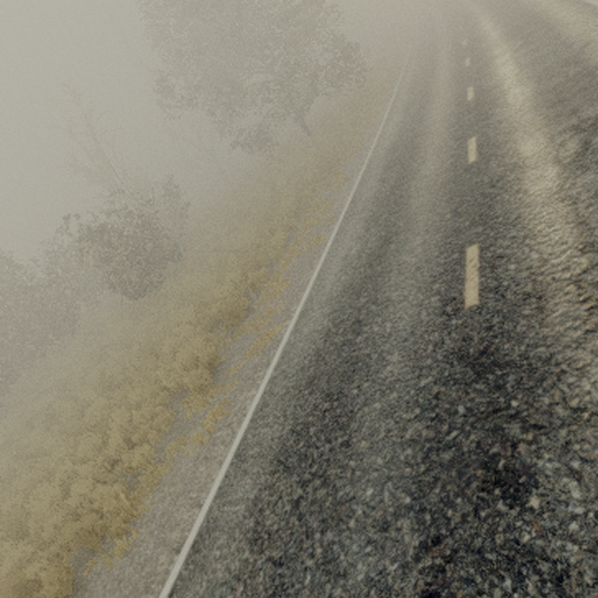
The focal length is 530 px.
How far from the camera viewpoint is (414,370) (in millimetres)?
6205

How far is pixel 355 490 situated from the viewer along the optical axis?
17.3ft

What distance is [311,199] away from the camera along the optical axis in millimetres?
18389

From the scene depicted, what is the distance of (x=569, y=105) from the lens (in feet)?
32.0

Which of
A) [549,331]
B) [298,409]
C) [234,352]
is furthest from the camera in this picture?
[234,352]

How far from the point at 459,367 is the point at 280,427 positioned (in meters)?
2.58

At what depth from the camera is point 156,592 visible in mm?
6323

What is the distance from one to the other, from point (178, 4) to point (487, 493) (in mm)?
31890

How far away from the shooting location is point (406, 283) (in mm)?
8082

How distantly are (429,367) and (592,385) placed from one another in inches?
69.6

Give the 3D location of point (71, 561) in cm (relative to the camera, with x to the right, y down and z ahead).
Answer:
(-362, 411, 831)

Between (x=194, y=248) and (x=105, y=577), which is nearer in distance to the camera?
(x=105, y=577)

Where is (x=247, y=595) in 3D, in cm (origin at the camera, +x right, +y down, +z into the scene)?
(-51, 275, 510)

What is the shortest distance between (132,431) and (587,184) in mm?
9180

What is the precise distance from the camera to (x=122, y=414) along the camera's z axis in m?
10.9

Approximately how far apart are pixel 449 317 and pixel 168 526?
4.71 m

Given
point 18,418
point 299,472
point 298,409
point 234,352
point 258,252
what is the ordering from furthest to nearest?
point 18,418, point 258,252, point 234,352, point 298,409, point 299,472

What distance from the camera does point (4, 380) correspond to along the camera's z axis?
2229 centimetres

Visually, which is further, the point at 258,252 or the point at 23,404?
the point at 23,404

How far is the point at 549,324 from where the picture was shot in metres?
5.45

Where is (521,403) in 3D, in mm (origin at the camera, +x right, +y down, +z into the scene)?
(1908, 886, 4863)

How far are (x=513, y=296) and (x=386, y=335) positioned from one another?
1699mm
